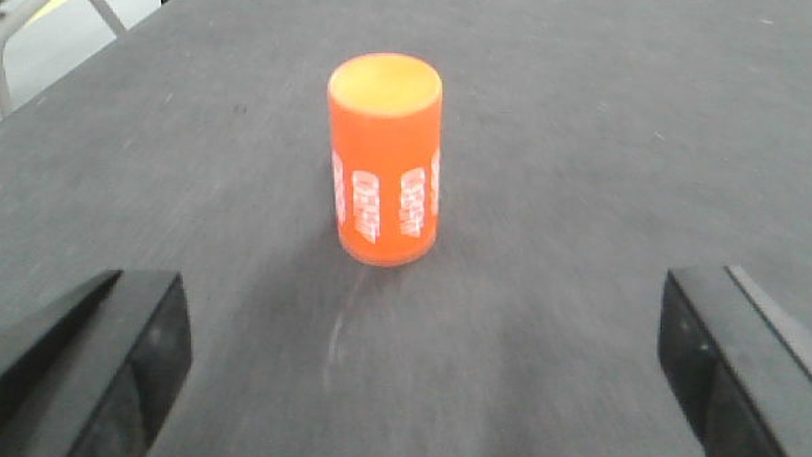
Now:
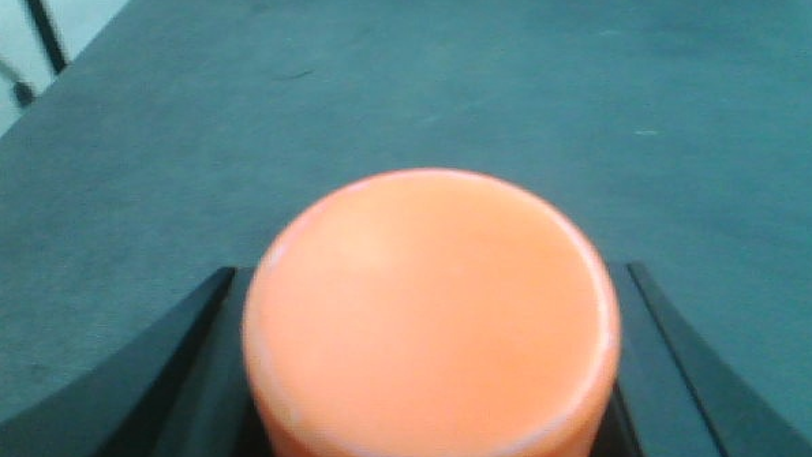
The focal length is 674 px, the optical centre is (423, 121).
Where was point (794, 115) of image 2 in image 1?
out of view
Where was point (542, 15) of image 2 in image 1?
out of view
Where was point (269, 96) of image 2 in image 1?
out of view
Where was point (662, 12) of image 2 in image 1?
out of view
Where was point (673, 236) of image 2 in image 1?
[792, 84]
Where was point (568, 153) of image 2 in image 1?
[691, 27]
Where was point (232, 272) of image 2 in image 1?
on the gripper
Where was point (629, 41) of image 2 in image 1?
out of view
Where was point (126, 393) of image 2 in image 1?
on the gripper
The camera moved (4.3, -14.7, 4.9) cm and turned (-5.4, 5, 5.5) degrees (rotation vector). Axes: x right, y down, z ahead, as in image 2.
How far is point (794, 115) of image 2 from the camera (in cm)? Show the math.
Same point in image 1: out of view, so can't triangulate
Estimated depth ≈ 46.4 cm
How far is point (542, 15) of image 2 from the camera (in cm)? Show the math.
Same point in image 1: out of view, so can't triangulate
Estimated depth ≈ 55.6 cm
